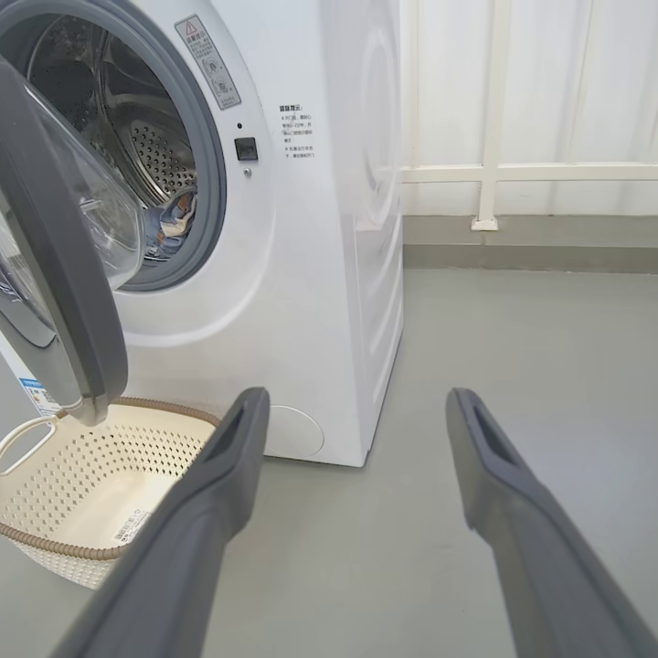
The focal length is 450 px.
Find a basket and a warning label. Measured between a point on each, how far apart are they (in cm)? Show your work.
Basket: pixel (69, 504), depth ≈ 61.7 cm
Warning label: pixel (296, 126), depth ≈ 39.4 cm
Gap across the image ≈ 53.9 cm
Depth gap = 61.7 - 39.4 = 22.3 cm
Total distance = √(gap across the image² + depth gap²) = √(53.9² + 22.3²) = 58.3 cm
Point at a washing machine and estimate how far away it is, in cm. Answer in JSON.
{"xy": [203, 135], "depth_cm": 43.1}
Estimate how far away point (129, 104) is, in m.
0.72
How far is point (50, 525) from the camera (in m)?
0.59
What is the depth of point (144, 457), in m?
0.66
